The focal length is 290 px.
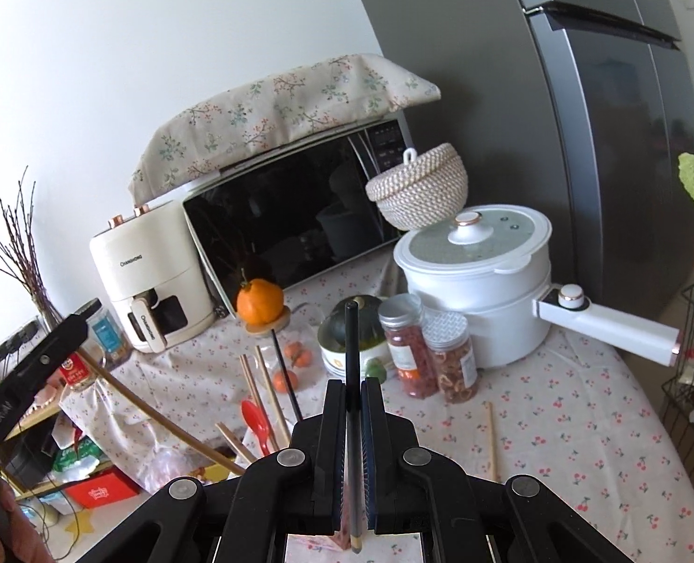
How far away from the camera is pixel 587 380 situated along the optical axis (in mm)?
380

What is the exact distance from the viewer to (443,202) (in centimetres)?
51.8

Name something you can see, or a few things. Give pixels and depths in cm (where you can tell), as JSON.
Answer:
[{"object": "worktop", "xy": [562, 429], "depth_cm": 33.9}, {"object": "dark chopstick", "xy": [351, 353]}, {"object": "white pot", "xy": [483, 279], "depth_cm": 39.7}]

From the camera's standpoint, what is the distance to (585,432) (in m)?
0.32

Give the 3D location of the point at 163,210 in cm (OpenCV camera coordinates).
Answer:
(-38.5, -15.2, 64.8)

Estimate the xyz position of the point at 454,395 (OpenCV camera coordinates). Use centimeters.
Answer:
(14.8, 15.7, 44.5)

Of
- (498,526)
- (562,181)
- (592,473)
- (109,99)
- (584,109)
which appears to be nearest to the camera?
(498,526)

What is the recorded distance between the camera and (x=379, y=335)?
0.54 metres

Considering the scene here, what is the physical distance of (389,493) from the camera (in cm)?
6.8

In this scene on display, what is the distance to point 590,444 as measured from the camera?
300 mm

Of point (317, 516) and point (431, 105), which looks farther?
point (431, 105)

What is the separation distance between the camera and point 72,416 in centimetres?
60.8

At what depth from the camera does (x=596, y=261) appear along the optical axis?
53.1 cm

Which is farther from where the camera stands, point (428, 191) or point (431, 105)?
point (431, 105)

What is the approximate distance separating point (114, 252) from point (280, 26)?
2.455 feet

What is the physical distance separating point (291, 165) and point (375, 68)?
0.25 metres

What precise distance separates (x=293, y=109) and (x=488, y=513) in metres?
0.64

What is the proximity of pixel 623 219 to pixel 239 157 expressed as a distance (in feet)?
2.42
